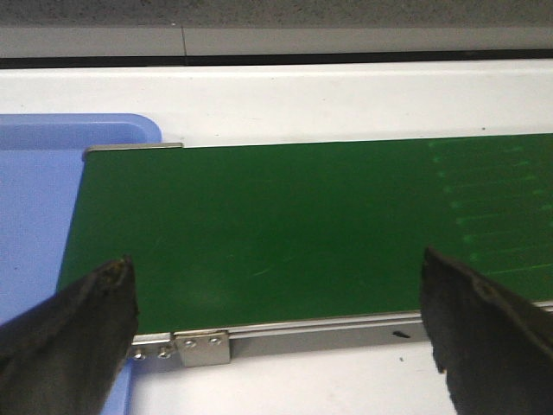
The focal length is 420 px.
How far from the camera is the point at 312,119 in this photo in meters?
0.46

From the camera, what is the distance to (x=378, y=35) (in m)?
0.51

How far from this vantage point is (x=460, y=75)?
0.50m

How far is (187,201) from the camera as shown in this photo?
317 millimetres

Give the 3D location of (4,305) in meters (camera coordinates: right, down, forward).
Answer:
(-0.210, 0.090, 0.329)

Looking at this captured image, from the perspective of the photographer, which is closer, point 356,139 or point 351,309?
point 351,309

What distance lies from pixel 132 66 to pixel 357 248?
0.35 metres

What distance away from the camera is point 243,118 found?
1.489 feet

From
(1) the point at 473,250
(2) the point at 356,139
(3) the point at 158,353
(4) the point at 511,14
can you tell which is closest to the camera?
(3) the point at 158,353

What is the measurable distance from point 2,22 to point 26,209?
8.23 inches

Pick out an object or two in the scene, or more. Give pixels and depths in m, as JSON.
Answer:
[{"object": "blue tray", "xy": [35, 198], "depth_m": 0.383}]

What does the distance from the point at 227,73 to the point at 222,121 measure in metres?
0.08

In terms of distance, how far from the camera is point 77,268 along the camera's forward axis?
11.08 inches

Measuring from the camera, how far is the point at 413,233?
313mm

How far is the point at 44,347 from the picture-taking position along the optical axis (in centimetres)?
6.8

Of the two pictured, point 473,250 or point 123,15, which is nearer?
point 473,250

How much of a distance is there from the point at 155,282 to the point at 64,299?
0.21 metres

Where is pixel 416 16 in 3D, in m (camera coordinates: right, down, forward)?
(0.159, -0.197, 0.490)
